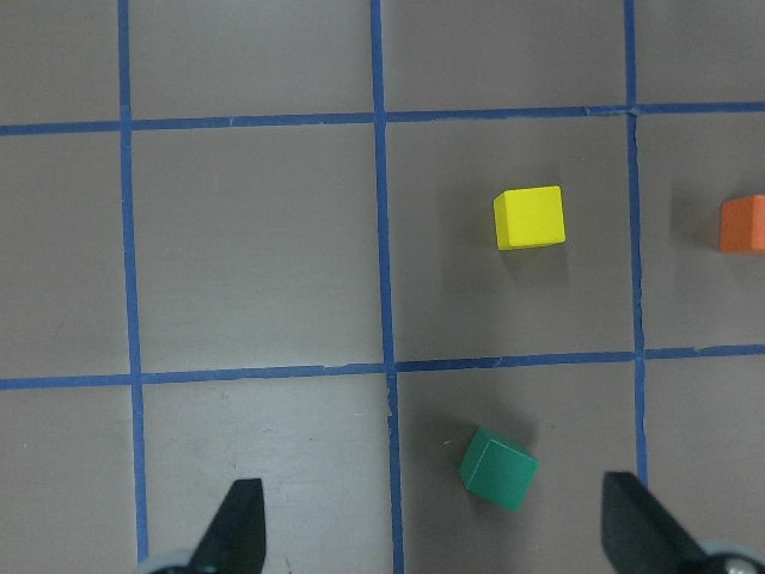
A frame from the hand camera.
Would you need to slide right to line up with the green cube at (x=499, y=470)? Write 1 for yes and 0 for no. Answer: 1
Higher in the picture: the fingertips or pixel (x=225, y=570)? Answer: the fingertips
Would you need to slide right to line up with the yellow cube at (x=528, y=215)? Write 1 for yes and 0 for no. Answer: 1
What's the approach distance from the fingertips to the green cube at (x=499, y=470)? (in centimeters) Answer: 31 cm
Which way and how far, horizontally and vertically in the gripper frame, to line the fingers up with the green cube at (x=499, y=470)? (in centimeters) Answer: right 8 cm; down 13 cm
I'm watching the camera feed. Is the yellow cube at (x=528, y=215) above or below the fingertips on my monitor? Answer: above
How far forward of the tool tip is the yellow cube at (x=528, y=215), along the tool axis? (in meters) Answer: 0.33 m
